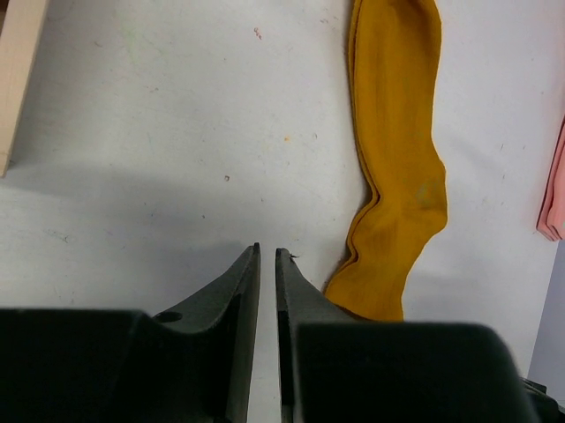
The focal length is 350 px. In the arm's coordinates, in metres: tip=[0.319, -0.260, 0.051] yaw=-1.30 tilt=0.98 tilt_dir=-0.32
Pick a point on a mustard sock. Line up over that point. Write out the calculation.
Mustard sock: at (395, 34)
Where the gripper would land: (221, 240)
Gap right in the image ≈ 0.130 m
Gap up in the image ≈ 0.130 m
Image right, in the arm's axes = (cos(yaw), sin(yaw)) = (cos(-1.30), sin(-1.30)) = (0.267, -0.964)
Image up, in the arm's axes = (-sin(yaw), cos(yaw)) = (0.964, 0.267)
Move = gap right × image right + gap up × image up = 0.130 × (0.267, -0.964) + 0.130 × (0.964, 0.267) = (0.160, -0.091) m
New position = tip + move = (0.319, -0.260) + (0.160, -0.091) = (0.479, -0.351) m
Distance to move = √(0.160² + (-0.091)²) = 0.184 m
Lined up already (within 0.02 m)? 0.184 ≥ 0.02, so no
